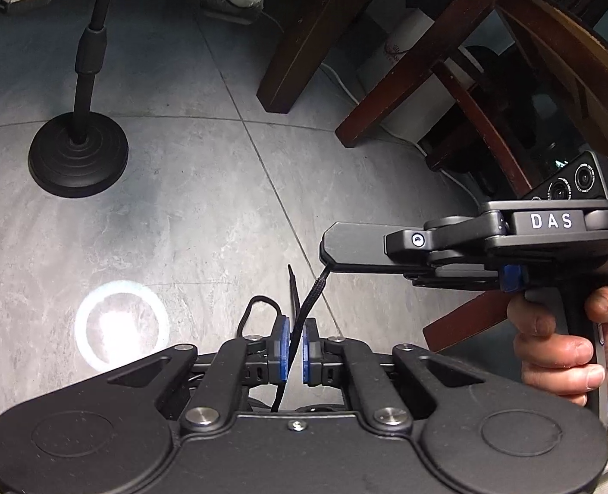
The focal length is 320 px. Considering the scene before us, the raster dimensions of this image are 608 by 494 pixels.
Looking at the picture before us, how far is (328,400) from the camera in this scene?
11.89 inches

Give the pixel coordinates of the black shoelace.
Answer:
(311, 295)

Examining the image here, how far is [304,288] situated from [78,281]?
0.23m

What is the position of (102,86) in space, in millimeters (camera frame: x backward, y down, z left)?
(-318, -208, 260)

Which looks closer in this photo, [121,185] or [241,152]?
[121,185]

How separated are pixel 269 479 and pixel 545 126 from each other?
1.09m

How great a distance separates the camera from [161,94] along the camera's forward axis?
36.9 centimetres

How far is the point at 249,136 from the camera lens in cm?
42.4

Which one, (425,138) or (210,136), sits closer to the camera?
(210,136)

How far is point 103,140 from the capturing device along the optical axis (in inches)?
10.57

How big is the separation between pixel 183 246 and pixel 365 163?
0.39 metres

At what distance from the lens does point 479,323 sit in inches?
14.21

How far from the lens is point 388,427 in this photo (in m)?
0.06

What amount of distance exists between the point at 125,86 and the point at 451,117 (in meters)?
0.72

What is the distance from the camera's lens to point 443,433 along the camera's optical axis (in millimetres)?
54

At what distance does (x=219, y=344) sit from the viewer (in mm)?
270

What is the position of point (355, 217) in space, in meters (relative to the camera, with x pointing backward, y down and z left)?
(-0.468, -0.043, -0.075)
